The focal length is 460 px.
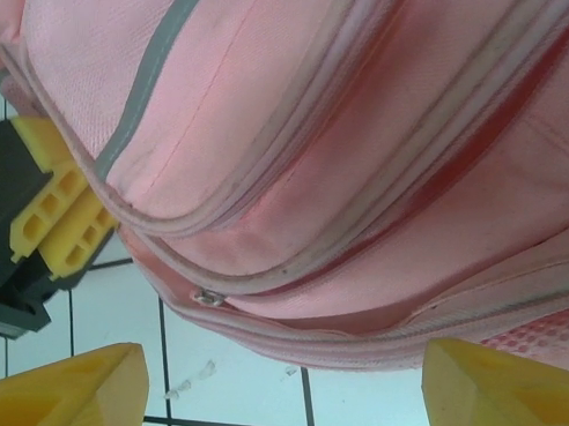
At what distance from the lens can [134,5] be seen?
0.489 feet

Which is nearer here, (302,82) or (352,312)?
(302,82)

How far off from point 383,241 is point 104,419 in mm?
86

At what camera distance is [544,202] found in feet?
0.39

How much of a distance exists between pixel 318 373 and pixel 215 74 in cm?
15.4

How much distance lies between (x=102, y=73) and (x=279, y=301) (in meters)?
0.10

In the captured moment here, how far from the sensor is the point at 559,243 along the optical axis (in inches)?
4.55

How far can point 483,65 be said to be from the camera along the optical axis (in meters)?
0.10

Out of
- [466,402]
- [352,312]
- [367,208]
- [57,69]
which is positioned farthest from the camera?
[57,69]

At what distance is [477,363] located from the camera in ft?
0.26

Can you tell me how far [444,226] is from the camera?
0.417 ft

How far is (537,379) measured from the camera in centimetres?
7.3

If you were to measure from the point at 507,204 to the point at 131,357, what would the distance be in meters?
0.10

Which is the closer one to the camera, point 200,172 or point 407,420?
point 200,172

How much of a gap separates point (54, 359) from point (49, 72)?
25.2 cm

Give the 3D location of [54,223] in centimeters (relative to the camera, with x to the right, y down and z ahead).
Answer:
(-10.2, 0.5, 20.0)

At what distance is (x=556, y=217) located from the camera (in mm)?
117

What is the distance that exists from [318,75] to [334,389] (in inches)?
6.22

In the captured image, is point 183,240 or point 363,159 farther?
point 183,240

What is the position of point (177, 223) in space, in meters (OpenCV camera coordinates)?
(-0.035, 0.003, 0.147)

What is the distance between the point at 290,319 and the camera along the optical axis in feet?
0.51

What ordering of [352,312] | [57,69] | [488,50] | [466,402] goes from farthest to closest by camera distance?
[57,69] → [352,312] → [488,50] → [466,402]

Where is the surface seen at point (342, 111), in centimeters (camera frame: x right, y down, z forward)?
(1.5, -2.7, 12.1)
